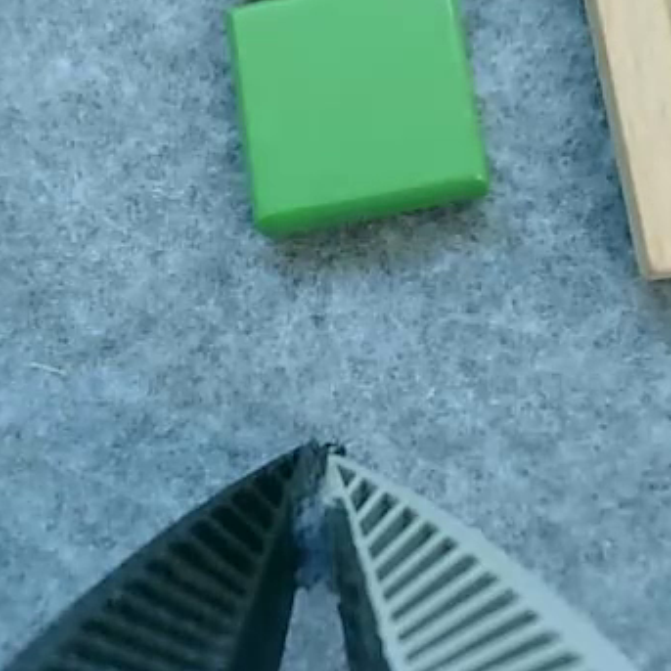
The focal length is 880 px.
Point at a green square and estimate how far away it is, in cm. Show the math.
Position in the image: (360, 124)
Endpoints: (242, 119), (470, 81)
Apparent size = √((470 − 242)² + (119 − 81)²) = 231 px
Physical size ≈ 3.4 cm
Distance from the camera = focal length × physical size ÷ apparent size = 880 × 3.4 ÷ 231 = 13.0 cm
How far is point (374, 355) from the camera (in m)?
0.134
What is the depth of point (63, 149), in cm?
14.4
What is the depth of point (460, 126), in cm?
12.7
